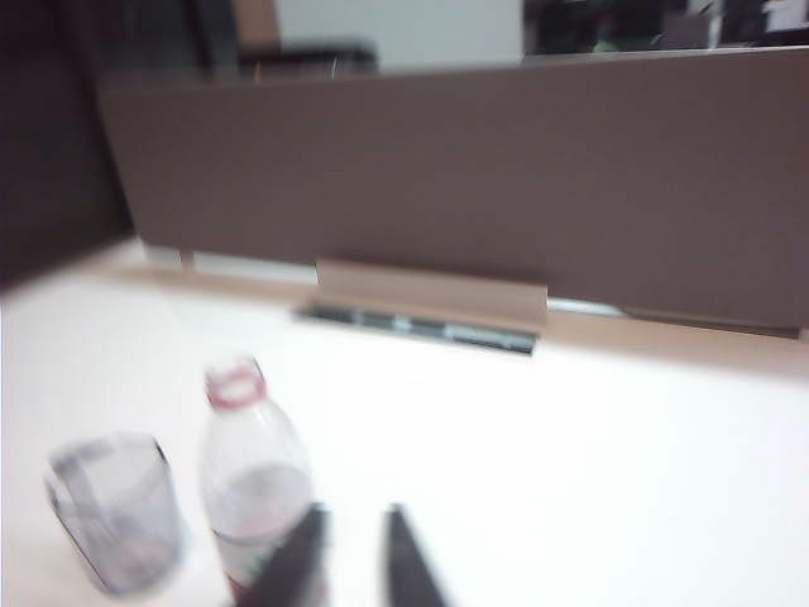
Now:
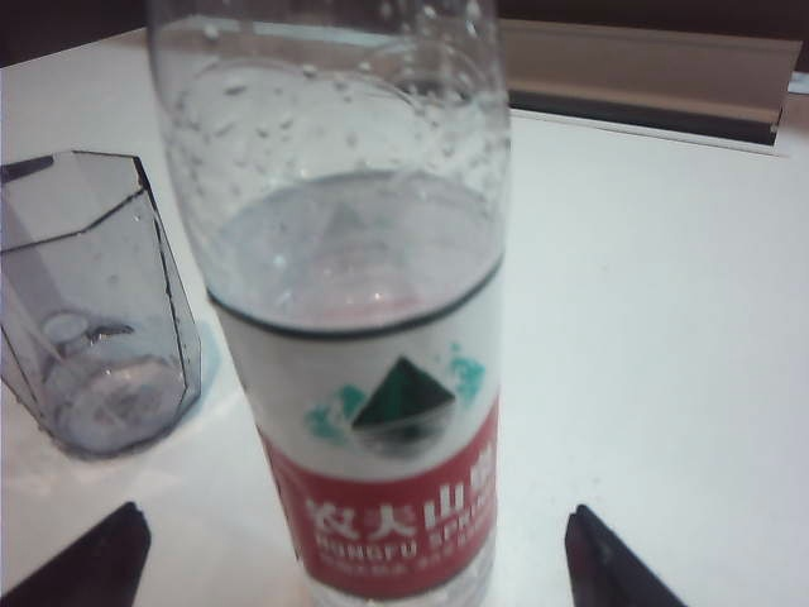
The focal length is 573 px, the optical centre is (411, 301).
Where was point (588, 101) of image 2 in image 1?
[426, 317]
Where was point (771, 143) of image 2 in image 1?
[530, 353]
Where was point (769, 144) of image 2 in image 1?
[528, 355]
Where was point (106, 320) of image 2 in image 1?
[137, 524]
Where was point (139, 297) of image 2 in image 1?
[152, 510]
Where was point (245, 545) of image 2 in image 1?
out of view
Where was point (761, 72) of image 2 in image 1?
[527, 301]
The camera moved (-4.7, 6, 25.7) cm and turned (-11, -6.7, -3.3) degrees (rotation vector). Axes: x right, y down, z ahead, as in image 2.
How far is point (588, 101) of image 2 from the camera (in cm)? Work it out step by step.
In image 1: (426, 317)
Lens distortion: small
Corrected for the turn = (426, 317) rotated by (11, 6.7, 3.3) degrees = (497, 209)
Parallax in y = 209 - 101 = 108 px
Pixels from centre = 209 - 301 = -92 px
Depth = (focal length * move down - pixels from centre * move ahead) / parallax = (573 * 6 - (-92) * 25.7) / 108 = (3438 - (-2364.4)) / 108 = 5802.4 / 108 = 53.7 cm
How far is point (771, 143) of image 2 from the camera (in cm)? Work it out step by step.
In image 1: (530, 353)
Lens distortion: small
Corrected for the turn = (530, 353) rotated by (11, 6.7, 3.3) degrees = (602, 251)
Parallax in x = 602 - 771 = -169 px
Pixels from centre = 602 - 411 = 191 px
Depth = (focal length * move right - pixels from centre * move ahead) / parallax = (573 * (-4.7) - 191 * 25.7) / (-169) = (-2693.1 - 4908.7) / (-169) = -7601.8 / (-169) = 45.0 cm
